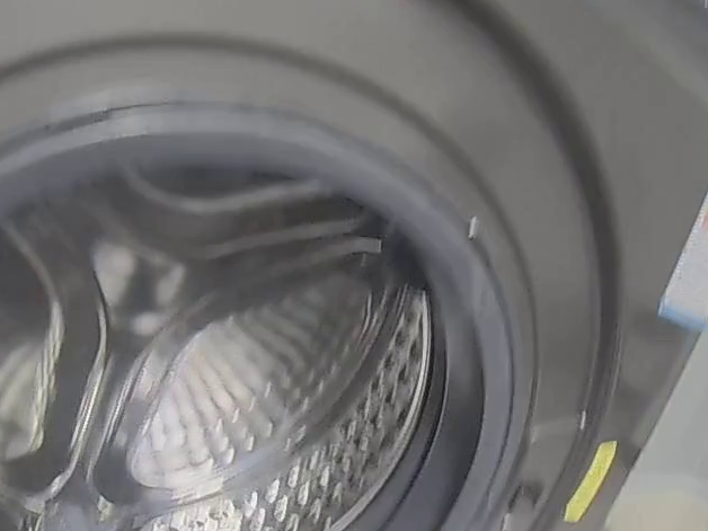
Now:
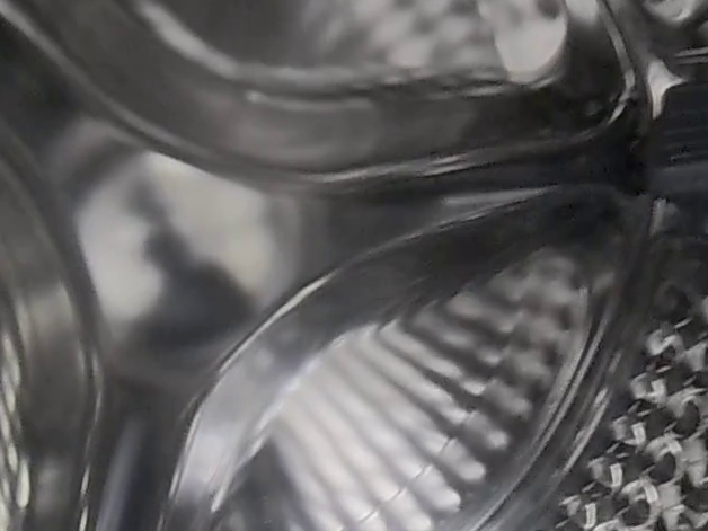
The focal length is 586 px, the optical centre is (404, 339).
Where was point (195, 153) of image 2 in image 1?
[150, 241]
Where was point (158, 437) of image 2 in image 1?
[123, 369]
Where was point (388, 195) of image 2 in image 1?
[242, 258]
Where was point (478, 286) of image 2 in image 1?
[293, 300]
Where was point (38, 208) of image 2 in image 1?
[76, 262]
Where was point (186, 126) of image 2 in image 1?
[146, 229]
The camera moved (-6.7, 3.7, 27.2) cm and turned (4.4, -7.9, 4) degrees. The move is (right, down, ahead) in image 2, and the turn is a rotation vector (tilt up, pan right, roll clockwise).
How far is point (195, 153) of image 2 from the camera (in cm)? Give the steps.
In image 1: (150, 241)
Lens distortion: too large to triangulate
Estimated depth ≈ 20.4 cm
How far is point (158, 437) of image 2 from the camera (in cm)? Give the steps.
In image 1: (123, 369)
Lens distortion: too large to triangulate
Estimated depth ≈ 23.9 cm
